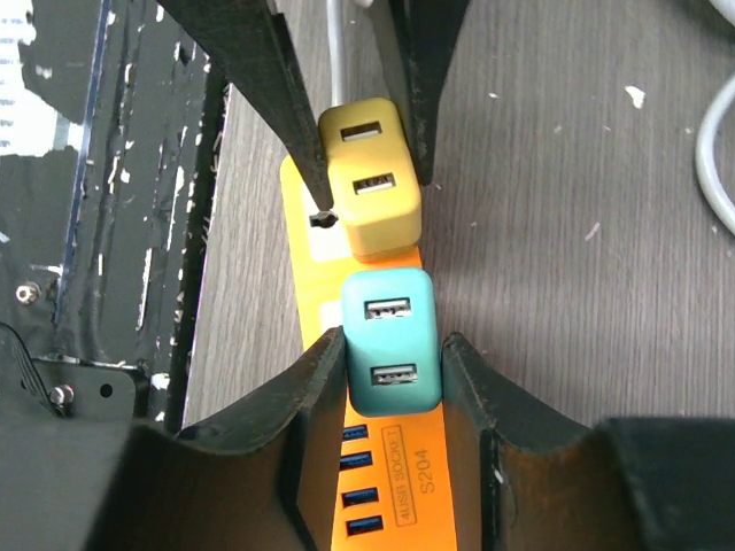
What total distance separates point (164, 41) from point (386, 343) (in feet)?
0.70

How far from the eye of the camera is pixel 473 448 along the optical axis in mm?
79

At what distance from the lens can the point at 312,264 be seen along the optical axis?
0.19m

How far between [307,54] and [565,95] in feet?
0.41

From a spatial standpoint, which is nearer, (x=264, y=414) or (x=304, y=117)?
(x=264, y=414)

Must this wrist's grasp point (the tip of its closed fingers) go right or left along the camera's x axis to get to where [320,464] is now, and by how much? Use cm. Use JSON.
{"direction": "left", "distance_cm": 1.7}

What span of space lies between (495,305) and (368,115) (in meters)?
0.10

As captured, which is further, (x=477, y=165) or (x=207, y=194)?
(x=207, y=194)

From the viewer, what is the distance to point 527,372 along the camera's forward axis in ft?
0.68

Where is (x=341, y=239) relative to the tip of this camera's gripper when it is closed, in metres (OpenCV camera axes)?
(-0.017, -0.033, 0.038)

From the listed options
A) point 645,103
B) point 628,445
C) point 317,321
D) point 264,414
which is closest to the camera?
point 628,445

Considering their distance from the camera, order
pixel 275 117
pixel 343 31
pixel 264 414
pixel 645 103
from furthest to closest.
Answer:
pixel 343 31 → pixel 645 103 → pixel 275 117 → pixel 264 414

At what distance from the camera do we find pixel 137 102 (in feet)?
0.84

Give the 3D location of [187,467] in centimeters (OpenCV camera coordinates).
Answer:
(-1.6, 1.7, 4.4)

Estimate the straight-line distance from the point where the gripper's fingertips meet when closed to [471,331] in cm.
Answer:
7.6

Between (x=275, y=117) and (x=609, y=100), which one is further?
(x=609, y=100)

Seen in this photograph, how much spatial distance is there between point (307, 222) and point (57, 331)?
5.68 inches

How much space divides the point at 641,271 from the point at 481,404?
0.15 meters

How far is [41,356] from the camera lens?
0.24 meters

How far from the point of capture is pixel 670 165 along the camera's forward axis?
0.21m

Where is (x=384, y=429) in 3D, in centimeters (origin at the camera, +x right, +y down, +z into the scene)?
(0.6, 5.3, 16.9)

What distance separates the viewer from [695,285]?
0.20 metres

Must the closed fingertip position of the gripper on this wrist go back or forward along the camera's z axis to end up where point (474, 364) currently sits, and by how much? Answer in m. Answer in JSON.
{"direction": "back", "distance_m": 0.039}

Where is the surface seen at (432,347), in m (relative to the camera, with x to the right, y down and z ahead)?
(0.018, 0.019, 0.133)

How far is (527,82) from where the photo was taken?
0.730 ft

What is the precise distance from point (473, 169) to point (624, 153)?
6.6cm

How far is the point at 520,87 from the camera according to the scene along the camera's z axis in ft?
0.73
